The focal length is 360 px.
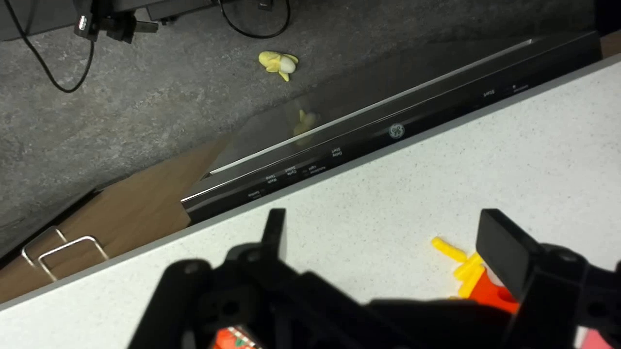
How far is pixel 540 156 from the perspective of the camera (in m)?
0.456

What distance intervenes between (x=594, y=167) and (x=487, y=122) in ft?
0.533

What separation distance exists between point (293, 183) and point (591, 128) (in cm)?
38.3

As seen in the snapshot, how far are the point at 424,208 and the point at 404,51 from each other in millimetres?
921

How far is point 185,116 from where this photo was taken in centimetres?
120.5

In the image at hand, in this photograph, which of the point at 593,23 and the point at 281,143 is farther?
the point at 593,23

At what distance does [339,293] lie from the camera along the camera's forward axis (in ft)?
0.298

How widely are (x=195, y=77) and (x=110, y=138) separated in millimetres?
372

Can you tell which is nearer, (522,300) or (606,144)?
(522,300)

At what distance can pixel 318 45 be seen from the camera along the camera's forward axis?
3.958 ft

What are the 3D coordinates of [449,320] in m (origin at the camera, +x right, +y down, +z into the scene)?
(0.035, 0.037, 0.090)

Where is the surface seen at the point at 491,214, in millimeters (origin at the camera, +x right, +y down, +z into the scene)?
(74, 16, 148)

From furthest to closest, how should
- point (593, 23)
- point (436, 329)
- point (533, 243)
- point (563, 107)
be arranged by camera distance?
point (593, 23)
point (563, 107)
point (533, 243)
point (436, 329)

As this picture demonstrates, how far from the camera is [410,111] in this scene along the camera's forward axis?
499 millimetres

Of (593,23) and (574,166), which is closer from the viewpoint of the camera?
(574,166)

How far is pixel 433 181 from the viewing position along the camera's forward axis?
461 mm

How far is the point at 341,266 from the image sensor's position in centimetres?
50.0

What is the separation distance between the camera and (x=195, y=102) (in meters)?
1.190

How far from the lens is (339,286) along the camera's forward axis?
512 millimetres

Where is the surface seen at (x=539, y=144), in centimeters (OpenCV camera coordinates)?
(28.7, -3.8, 45.0)

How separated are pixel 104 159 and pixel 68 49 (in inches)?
14.29

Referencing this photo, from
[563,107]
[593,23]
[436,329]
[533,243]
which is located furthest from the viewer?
[593,23]

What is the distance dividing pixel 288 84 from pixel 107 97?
595mm
